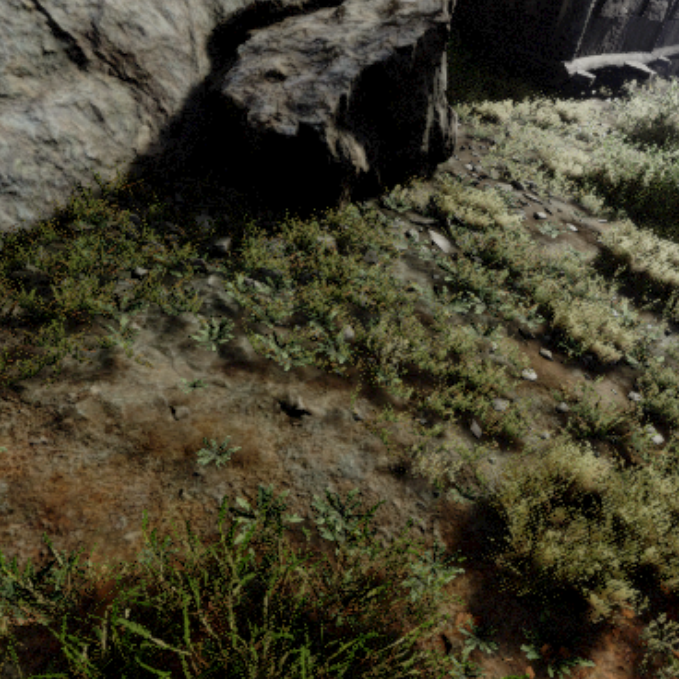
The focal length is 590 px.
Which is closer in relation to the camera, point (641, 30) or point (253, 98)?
point (253, 98)

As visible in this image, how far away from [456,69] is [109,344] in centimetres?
647

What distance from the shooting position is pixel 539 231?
5.50 m

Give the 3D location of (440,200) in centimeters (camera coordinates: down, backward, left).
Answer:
(-121, -527, -91)

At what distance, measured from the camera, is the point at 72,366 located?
3.12 metres

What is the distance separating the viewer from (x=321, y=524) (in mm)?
2608

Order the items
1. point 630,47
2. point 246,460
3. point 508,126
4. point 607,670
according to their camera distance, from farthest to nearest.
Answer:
point 630,47 → point 508,126 → point 246,460 → point 607,670

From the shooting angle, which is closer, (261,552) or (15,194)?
(261,552)

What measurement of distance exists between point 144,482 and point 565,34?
29.4 ft

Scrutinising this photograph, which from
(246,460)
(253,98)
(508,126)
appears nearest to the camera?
(246,460)

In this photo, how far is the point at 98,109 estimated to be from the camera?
4421 mm

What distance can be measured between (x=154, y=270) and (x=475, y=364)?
2.02 metres

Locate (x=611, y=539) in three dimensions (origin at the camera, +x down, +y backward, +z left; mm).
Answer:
(952, -2578, -1293)

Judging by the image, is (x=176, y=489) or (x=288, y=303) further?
(x=288, y=303)

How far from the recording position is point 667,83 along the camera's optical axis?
1269cm

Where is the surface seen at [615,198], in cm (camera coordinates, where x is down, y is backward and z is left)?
(-159, -648, -314)

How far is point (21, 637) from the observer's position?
2.09 meters

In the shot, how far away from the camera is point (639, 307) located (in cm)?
475

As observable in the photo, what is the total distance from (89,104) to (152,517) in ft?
10.0

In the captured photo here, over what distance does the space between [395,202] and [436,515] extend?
327 centimetres

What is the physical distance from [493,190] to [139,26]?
3327 millimetres

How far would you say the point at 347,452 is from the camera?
296 centimetres

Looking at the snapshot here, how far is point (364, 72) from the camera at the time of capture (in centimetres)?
461
